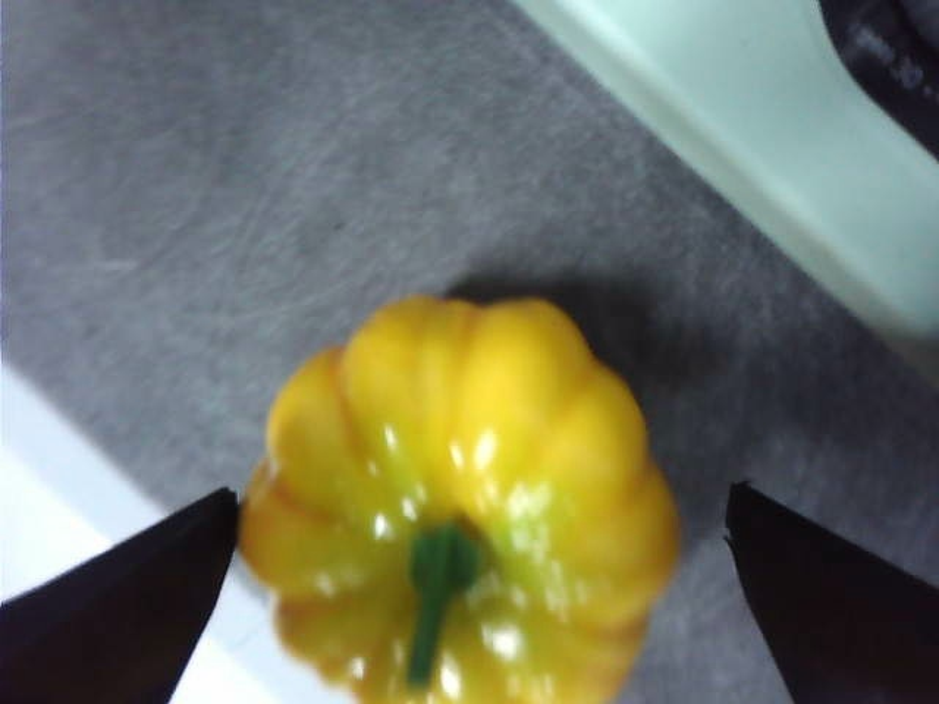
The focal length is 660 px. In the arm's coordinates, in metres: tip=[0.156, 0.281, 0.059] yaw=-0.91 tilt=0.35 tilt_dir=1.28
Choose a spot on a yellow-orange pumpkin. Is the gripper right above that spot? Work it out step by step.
Yellow-orange pumpkin: at (457, 492)
Where the gripper would land: (486, 508)
Error right in the picture ≈ -0.003 m
Error up in the picture ≈ 0.007 m
Picture right, in the arm's axes = (cos(yaw), sin(yaw)) = (cos(-0.91), sin(-0.91)) = (0.614, -0.790)
Picture up, in the arm's axes = (-sin(yaw), cos(yaw)) = (0.790, 0.614)
Move = error right * picture right + error up * picture up = -0.003 * (0.614, -0.790) + 0.007 * (0.790, 0.614) = (0.004, 0.007) m
New position = tip + move = (0.156, 0.281) + (0.004, 0.007) = (0.160, 0.288) m
Distance to move = sqrt(0.004^2 + 0.007^2) = 0.008 m
Lined up (within 0.02 m)? 0.008 < 0.02, so yes
